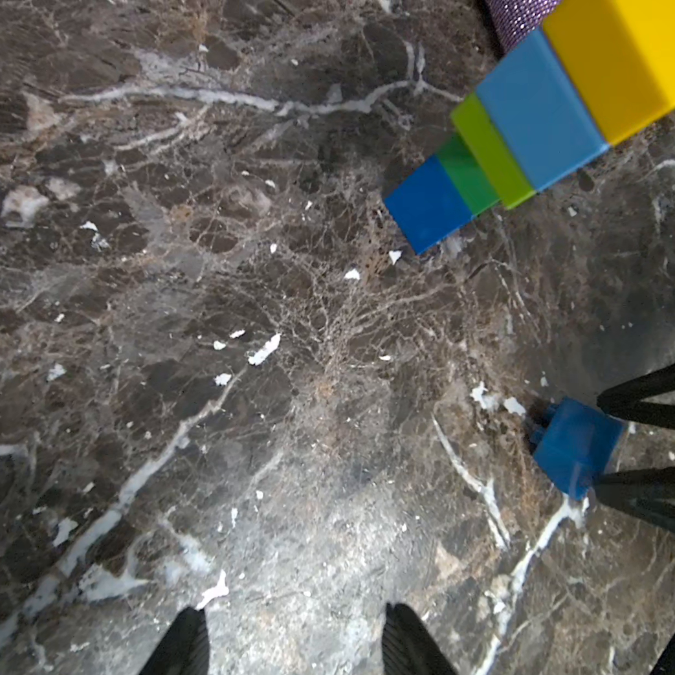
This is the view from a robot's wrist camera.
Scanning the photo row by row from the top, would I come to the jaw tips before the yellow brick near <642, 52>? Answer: no
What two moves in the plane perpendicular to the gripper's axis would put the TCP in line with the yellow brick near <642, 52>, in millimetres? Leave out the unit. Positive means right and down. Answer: [73, -103]
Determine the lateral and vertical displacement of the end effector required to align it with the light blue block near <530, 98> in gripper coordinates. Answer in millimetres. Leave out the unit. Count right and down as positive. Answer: [60, -97]
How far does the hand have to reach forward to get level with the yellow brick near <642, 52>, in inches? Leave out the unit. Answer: 1.8
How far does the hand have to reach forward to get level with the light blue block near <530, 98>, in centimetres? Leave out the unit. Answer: 6.3
